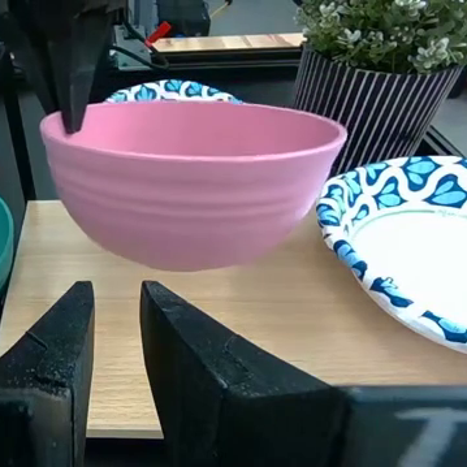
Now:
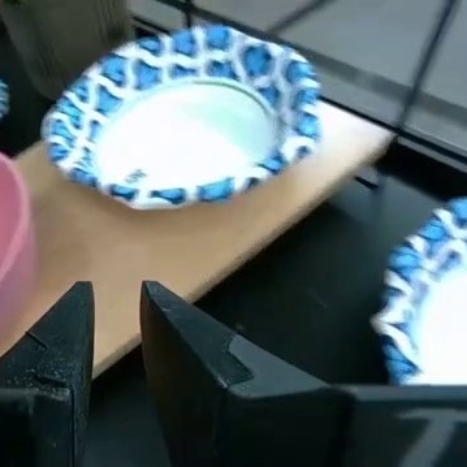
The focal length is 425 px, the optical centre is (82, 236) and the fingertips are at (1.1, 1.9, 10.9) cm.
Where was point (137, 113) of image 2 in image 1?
[412, 221]
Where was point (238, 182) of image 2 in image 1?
out of view
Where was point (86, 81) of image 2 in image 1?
[384, 166]
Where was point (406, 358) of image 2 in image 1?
out of view
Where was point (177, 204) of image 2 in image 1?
[450, 341]
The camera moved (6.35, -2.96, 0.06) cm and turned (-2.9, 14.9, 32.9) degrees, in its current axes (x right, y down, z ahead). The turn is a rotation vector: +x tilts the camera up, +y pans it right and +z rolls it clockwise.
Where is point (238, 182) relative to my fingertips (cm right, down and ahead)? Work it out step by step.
Same point in image 1: out of view, so can't triangulate
Depth by eye ≈ 22.5 cm
Right of the camera = (x − centre x) × depth / focal length = (238 − 82) × 22.5 / 425 = 8.3 cm
Down from the camera = (y − centre y) × depth / focal length = (182 − 236) × 22.5 / 425 = -2.9 cm
From the fingertips = (right, down, depth) − fingertips = (8.3, -2.9, 22.5) − (1.1, 1.9, 10.9) = (7.2, -4.8, 11.6) cm
If I closed now, would that point be between the fingertips? no
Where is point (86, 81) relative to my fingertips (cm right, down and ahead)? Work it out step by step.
Same point in image 1: (384, 166)
Lens distortion: small
Corrected for the turn = (384, 166) rotated by (2.9, -14.9, -32.9) degrees = (170, 45)
Disparity in x = 170 − 86 = 84 px
Pixels from centre = 170 − 82 = 88 px
Depth = (focal length × move right − pixels from centre × move ahead) / disparity = (425 × 6.35 − 88 × 0.06) / 84 = (2698.75 − 5.28) / 84 = 2693.47 / 84 = 32.1 cm
Right of the camera = (x − centre x) × depth / focal length = (86 − 82) × 32.1 / 425 = 0.3 cm
Down from the camera = (y − centre y) × depth / focal length = (81 − 236) × 32.1 / 425 = -11.7 cm
From the fingertips = (right, down, depth) − fingertips = (0.3, -11.7, 32.1) − (1.1, 1.9, 10.9) = (-0.8, -13.6, 21.2) cm
If I closed now, would that point be between the fingertips? no
